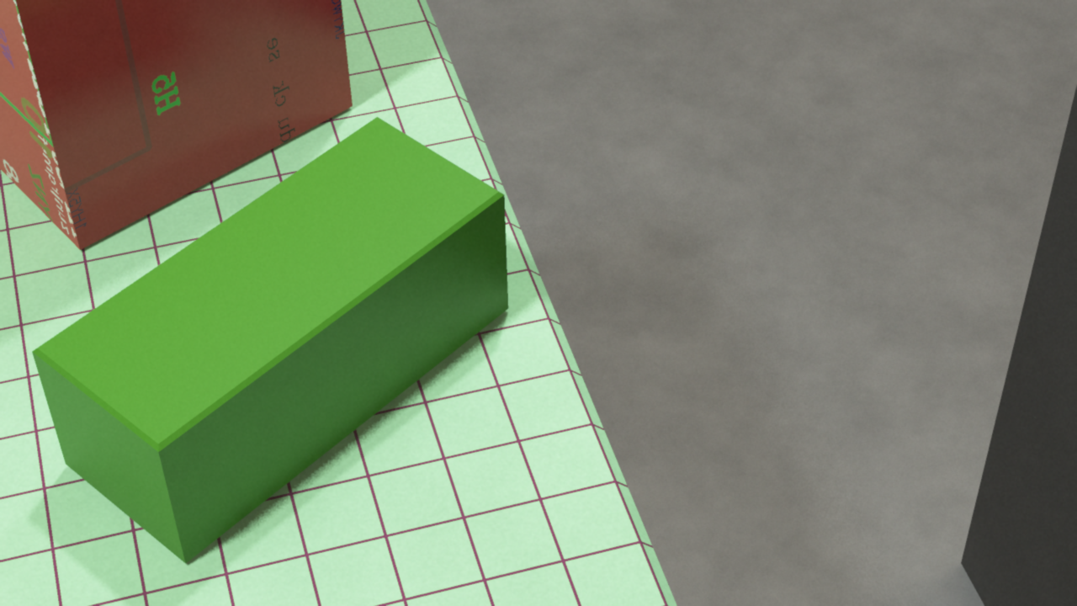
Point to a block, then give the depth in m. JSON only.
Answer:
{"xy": [276, 334], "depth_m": 0.284}

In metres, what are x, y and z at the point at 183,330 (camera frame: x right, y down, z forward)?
(-0.053, 0.004, 0.285)

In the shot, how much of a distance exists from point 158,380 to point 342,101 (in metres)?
0.097

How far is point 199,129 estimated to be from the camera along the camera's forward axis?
0.339m

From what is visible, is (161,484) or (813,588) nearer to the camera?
(161,484)

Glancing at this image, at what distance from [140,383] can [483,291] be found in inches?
2.49

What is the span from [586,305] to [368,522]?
3.200 feet

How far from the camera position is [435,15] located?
1.489 meters

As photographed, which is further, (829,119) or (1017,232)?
(829,119)

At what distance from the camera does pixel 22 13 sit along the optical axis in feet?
0.983

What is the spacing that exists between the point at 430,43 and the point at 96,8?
0.085m

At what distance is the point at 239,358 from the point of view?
0.922 feet

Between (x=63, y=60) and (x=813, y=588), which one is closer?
(x=63, y=60)

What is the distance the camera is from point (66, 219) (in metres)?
0.333

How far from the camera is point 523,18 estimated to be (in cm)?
148.5

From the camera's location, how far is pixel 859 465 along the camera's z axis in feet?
3.835

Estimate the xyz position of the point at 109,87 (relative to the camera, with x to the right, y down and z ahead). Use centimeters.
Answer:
(-7.2, -3.6, 32.0)

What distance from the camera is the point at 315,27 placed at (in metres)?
0.344
